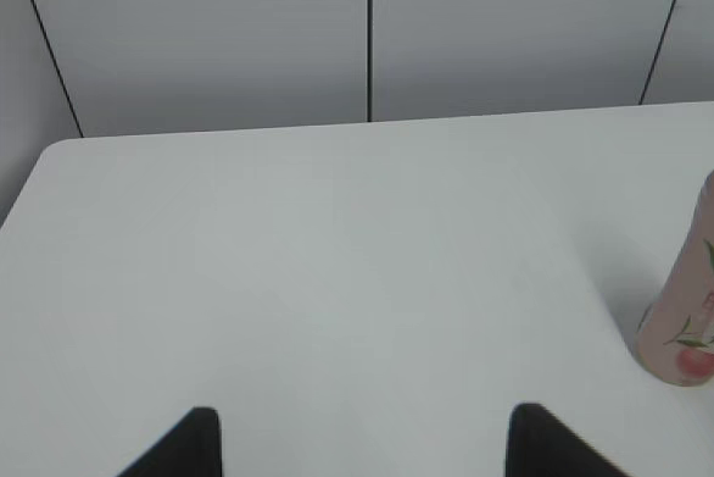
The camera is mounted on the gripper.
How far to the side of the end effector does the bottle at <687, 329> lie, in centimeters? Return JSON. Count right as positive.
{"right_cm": 23.0}

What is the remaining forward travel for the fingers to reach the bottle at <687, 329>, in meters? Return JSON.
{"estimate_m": 0.280}

